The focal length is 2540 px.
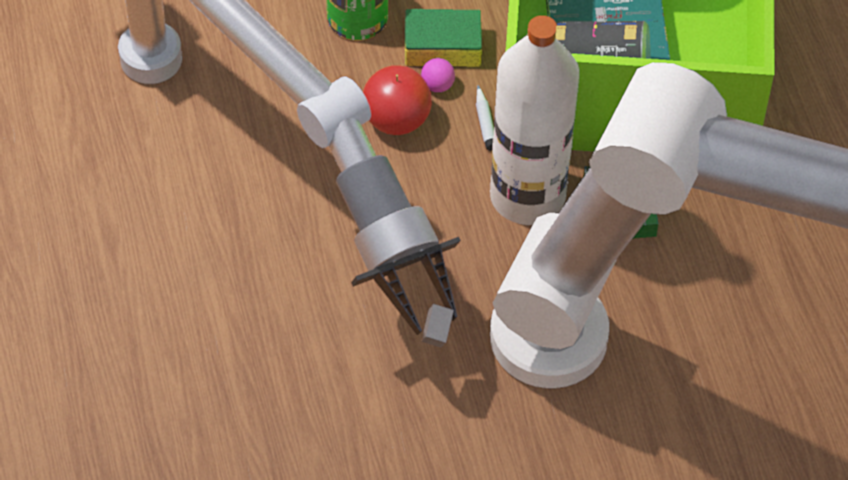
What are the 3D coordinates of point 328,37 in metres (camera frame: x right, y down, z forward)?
(-0.115, -0.245, 3.069)

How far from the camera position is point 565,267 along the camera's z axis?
263.5 cm

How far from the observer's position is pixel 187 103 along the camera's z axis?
3.01m

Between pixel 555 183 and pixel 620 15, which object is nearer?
pixel 555 183

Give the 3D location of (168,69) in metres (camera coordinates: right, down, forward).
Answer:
(-0.303, -0.202, 3.012)

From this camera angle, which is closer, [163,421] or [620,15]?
[163,421]

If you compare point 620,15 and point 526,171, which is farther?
point 620,15

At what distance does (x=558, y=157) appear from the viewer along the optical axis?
282.7 cm

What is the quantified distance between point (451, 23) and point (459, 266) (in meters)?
0.32

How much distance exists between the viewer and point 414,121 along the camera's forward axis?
9.673ft

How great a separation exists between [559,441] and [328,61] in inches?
22.84

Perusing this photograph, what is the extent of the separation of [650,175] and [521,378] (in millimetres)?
454

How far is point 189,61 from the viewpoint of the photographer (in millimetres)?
3046

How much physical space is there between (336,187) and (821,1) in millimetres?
653

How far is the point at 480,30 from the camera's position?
119.29 inches

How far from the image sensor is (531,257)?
2.70m

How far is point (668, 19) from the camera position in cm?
308.8
